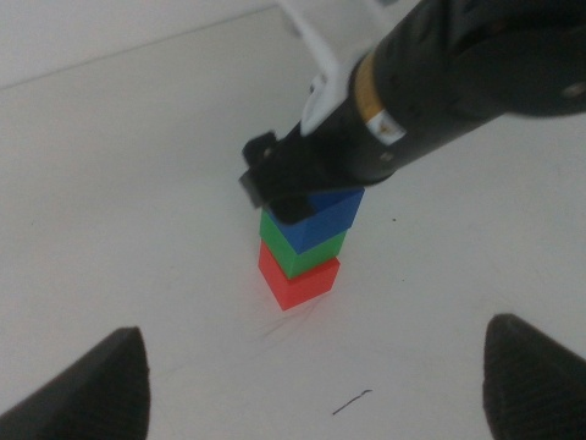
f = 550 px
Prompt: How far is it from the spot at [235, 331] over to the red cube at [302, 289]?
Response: 0.070 m

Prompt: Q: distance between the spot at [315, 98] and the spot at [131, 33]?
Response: 0.420 m

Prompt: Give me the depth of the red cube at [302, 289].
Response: 0.481 m

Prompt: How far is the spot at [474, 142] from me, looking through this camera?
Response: 0.638 m

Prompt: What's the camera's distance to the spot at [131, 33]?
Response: 0.646 m

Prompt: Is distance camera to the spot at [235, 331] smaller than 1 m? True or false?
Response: true

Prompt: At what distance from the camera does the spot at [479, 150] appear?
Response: 0.631 m

